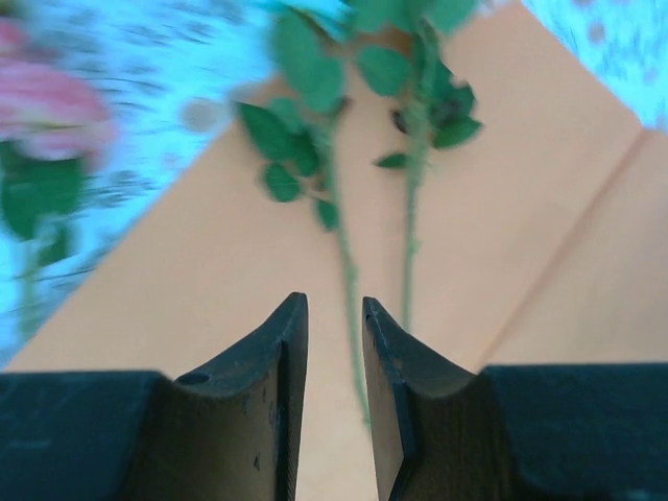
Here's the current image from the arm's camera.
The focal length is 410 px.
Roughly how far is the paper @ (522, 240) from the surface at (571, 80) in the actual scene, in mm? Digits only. 152
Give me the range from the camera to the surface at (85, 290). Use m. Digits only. 0.292
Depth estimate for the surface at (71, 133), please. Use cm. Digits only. 27.4
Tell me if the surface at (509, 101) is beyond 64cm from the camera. No
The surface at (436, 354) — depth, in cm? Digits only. 9.1
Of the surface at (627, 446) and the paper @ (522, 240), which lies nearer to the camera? surface at (627, 446)
